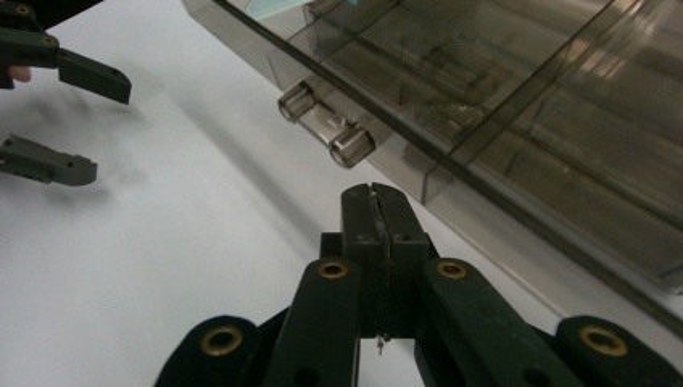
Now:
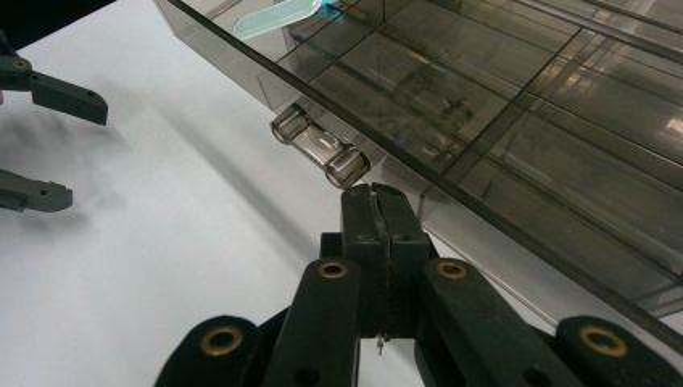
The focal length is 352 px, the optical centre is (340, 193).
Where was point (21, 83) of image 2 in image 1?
[49, 59]
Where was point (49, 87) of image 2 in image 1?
[75, 64]
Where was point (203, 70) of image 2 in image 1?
[221, 52]
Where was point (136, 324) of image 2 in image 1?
[157, 294]
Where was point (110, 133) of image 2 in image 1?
[131, 111]
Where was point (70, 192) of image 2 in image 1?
[95, 166]
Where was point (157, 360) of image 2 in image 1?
[177, 327]
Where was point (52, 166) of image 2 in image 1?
[75, 143]
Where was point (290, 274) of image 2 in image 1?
[306, 249]
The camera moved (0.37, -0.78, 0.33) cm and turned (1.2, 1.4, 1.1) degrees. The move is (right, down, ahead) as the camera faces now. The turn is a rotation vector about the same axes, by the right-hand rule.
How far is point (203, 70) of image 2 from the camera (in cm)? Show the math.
Match in image 1: (221, 52)
Lens distortion: small
With the camera's turn undone = (221, 52) rotated by (-1.2, -1.4, -1.1) degrees = (210, 62)
Parallax in y = 62 - 70 = -8 px, too small to triangulate
Estimated depth ≈ 26.1 cm
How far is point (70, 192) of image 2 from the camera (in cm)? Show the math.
Match in image 1: (95, 166)
Lens distortion: small
With the camera's turn undone = (95, 166) rotated by (-1.2, -1.4, -1.1) degrees = (82, 178)
Parallax in y = 178 - 192 = -14 px
Pixels from centre = 178 - 193 = -15 px
Depth = (focal length * move down - pixels from centre * move ahead) / parallax = (352 * (-0.78) - (-15) * 0.33) / (-14) = (-274.56 - (-4.95)) / (-14) = -269.61 / (-14) = 19.3 cm
